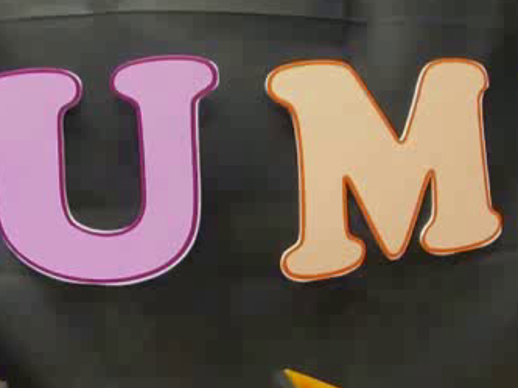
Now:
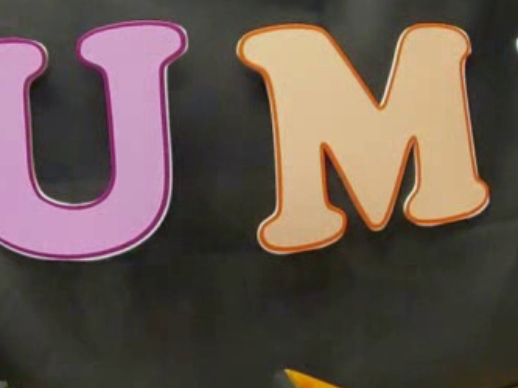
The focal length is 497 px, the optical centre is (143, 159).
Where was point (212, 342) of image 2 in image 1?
[233, 363]
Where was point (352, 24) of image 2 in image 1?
[375, 58]
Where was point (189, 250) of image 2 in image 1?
[212, 274]
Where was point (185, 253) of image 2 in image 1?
[209, 277]
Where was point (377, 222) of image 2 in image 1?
[394, 251]
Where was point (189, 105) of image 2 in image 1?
[218, 138]
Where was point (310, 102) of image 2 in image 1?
[334, 135]
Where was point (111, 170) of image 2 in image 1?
[141, 199]
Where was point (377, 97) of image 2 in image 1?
[398, 131]
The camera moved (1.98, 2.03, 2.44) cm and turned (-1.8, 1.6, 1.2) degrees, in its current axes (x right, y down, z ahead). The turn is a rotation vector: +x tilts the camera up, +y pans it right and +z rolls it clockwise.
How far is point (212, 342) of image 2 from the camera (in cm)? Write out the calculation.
Same point in image 1: (233, 363)
Lens distortion: too large to triangulate
Depth by eye: about 56.4 cm
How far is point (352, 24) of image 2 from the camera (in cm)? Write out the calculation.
Same point in image 1: (375, 58)
Lens distortion: too large to triangulate
Depth by eye: about 59.1 cm
